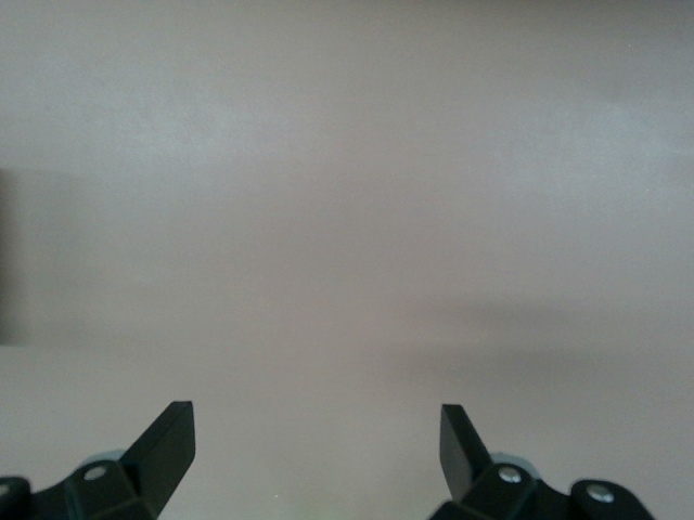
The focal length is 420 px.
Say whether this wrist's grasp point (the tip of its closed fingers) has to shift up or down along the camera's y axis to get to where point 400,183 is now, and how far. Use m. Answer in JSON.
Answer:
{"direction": "up", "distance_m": 0.166}

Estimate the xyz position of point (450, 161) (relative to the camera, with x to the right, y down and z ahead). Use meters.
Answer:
(0.136, -0.134, 0.565)

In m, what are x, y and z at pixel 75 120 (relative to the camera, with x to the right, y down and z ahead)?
(-0.366, -0.188, 0.554)

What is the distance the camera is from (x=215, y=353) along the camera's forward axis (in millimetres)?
604

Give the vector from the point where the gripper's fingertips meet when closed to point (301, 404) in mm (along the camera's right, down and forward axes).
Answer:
(-59, 151, 452)

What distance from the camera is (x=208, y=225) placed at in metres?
0.58

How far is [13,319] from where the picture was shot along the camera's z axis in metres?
0.59

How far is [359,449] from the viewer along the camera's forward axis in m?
0.63

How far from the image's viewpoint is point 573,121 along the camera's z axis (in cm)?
55.7

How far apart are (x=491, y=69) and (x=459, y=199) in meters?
0.17

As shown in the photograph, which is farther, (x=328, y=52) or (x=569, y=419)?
(x=569, y=419)

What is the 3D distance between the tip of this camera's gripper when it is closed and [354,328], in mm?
437

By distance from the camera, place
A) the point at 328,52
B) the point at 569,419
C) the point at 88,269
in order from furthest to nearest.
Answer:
the point at 569,419 → the point at 88,269 → the point at 328,52

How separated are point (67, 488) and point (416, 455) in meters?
0.60

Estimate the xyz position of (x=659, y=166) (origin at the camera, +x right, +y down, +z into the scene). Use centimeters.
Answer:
(42.3, -13.0, 56.7)

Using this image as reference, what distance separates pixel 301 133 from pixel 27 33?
0.37m

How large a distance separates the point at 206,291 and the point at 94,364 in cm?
20.1

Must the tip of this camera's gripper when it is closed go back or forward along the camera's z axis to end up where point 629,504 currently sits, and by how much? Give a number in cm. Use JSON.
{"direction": "back", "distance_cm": 7.1}

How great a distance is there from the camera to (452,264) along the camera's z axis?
58.6 centimetres

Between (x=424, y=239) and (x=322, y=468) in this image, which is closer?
(x=424, y=239)

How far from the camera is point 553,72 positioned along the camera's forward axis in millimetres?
547

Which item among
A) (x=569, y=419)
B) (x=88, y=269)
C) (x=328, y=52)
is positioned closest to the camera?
(x=328, y=52)

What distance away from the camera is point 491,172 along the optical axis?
567mm

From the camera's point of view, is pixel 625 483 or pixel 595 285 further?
pixel 625 483

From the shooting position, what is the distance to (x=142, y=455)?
0.12 meters

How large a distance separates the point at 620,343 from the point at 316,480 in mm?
495

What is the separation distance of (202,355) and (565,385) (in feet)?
1.75
